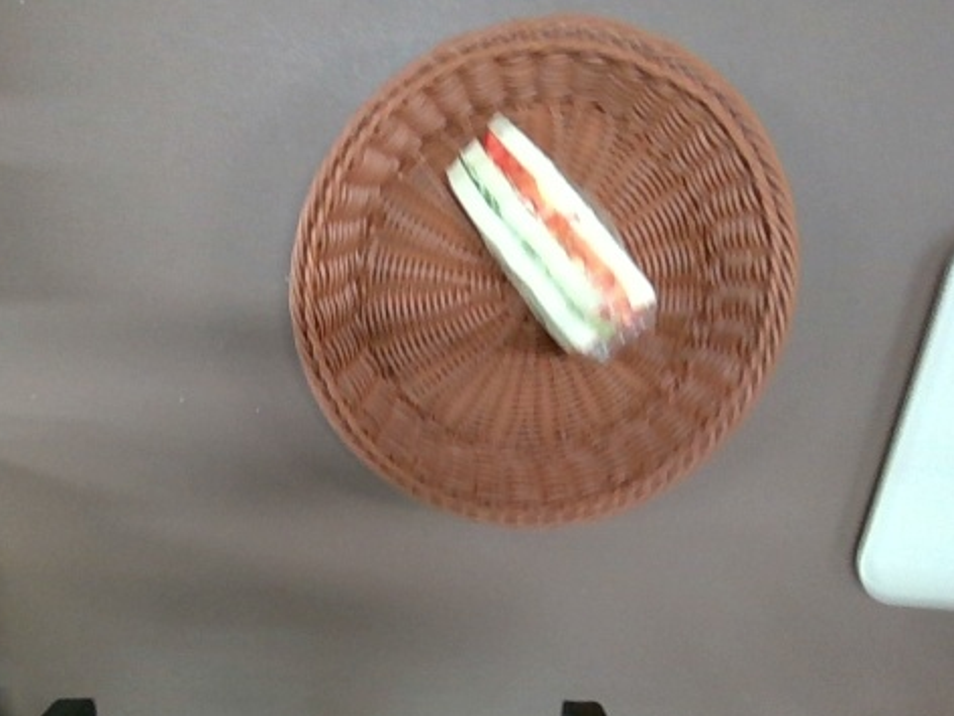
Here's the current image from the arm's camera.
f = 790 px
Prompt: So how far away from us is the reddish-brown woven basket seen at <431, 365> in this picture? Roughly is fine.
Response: approx. 52 centimetres

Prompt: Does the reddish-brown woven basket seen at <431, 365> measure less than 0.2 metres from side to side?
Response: no

